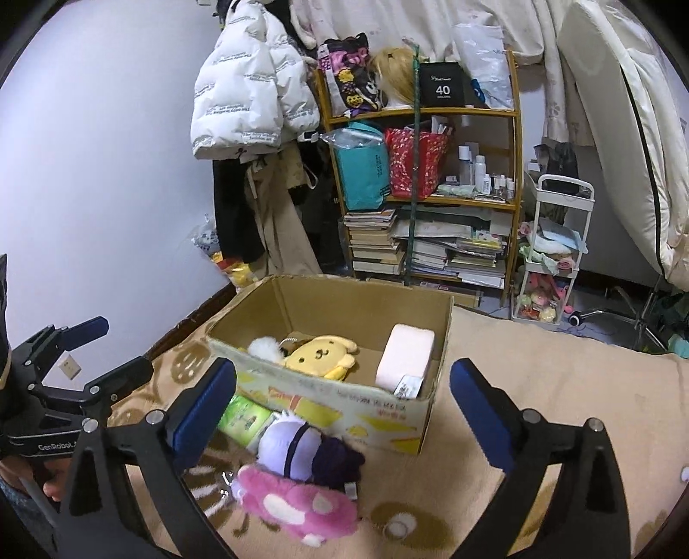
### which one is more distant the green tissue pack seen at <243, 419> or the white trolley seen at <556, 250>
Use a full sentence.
Measured from the camera, the farther of the green tissue pack seen at <243, 419> and the white trolley seen at <556, 250> is the white trolley.

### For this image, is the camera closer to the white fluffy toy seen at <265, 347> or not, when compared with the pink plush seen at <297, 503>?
no

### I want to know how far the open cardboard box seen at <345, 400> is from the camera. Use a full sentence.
The camera sees the open cardboard box seen at <345, 400> at a depth of 20.5 cm.

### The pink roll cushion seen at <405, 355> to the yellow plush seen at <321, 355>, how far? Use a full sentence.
Between the pink roll cushion seen at <405, 355> and the yellow plush seen at <321, 355>, the distance is 10.0 cm.

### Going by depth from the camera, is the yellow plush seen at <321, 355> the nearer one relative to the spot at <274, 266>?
yes

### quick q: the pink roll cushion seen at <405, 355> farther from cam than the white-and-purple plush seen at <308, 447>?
yes

